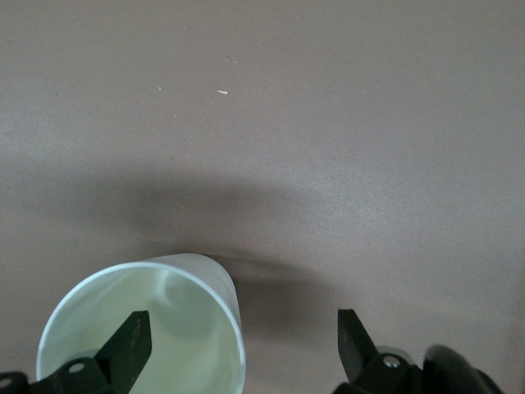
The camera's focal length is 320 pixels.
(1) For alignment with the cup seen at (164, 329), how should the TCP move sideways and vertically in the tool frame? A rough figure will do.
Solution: 5 centimeters left, 2 centimeters down
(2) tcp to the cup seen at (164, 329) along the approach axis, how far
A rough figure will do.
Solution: 3 centimeters
